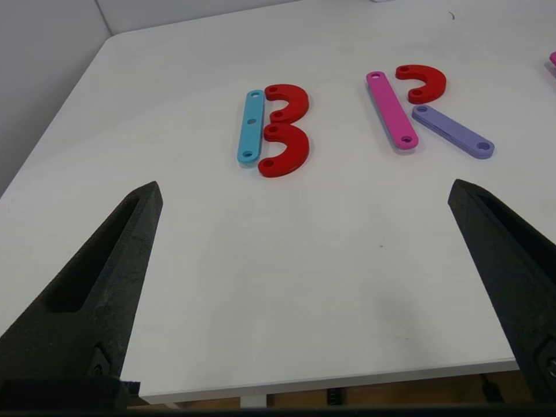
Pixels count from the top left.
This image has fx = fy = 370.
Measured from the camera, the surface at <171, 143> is 0.39 meters away.
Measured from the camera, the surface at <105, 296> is 0.08 meters away.
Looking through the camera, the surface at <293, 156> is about 0.33 meters away.
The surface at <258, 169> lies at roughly 0.34 meters from the camera.
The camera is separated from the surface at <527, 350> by 0.09 meters.
